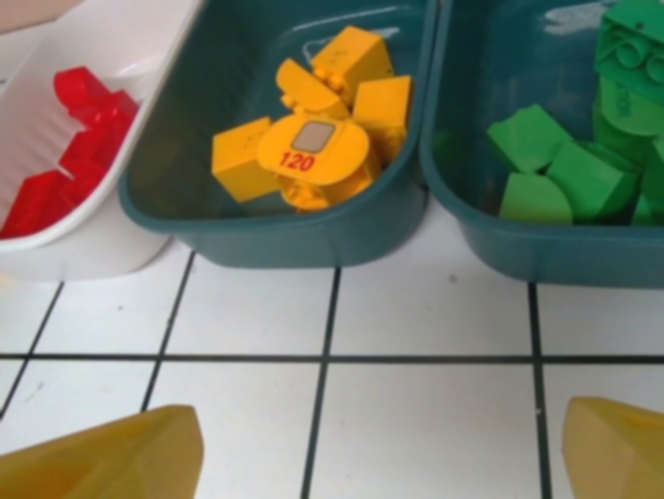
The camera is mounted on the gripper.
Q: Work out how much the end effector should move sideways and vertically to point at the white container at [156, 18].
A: 7.0 in to the left / 2.4 in up.
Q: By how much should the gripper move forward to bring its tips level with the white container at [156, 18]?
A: 14.7 in.
